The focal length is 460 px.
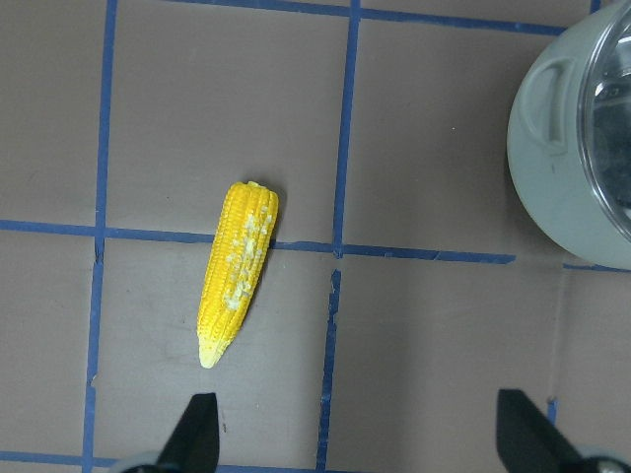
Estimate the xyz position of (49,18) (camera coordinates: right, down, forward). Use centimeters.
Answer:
(-25.5, -20.4, 42.7)

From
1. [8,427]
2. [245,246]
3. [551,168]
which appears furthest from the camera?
[8,427]

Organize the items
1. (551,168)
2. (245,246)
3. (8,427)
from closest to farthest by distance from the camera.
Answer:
(551,168), (245,246), (8,427)

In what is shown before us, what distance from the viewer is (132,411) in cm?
47.1

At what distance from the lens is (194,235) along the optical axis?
0.457 m

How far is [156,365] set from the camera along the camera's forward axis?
1.535ft

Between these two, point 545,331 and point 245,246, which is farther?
point 545,331

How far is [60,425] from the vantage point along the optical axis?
1.539 ft

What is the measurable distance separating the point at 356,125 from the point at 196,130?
0.508ft

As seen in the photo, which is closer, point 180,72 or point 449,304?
point 180,72

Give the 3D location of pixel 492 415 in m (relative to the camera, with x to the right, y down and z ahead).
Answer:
(0.178, 0.188, 0.485)

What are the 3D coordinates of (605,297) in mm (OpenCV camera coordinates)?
(293, 62, 477)

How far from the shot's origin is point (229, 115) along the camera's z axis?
444 mm

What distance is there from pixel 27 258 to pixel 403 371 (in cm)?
39.4

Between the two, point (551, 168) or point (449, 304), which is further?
point (449, 304)

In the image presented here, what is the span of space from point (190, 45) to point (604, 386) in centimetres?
54.7

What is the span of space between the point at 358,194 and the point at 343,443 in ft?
0.855

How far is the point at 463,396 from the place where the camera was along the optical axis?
483mm

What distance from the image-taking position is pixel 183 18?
0.432m

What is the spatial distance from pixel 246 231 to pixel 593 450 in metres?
0.436

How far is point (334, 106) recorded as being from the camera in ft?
1.465

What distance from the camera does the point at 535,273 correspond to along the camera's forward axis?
472 mm

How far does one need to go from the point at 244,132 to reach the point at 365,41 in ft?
0.476
